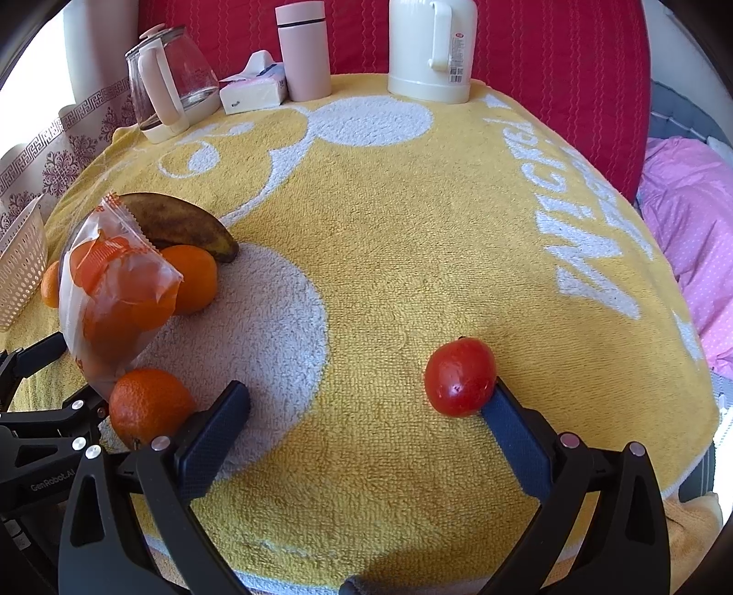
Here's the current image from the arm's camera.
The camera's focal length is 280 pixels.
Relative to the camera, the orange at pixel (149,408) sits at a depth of 0.074 m.
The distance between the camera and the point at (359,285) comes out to 0.138 m.
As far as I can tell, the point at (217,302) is 0.136 m from the camera.
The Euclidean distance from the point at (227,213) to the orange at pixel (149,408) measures 0.145 m.
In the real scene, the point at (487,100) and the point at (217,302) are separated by 0.453 m, point to point.
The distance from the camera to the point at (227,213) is 0.176 m.
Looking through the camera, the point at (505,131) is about 0.252 m away.
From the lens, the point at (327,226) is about 0.162 m away.
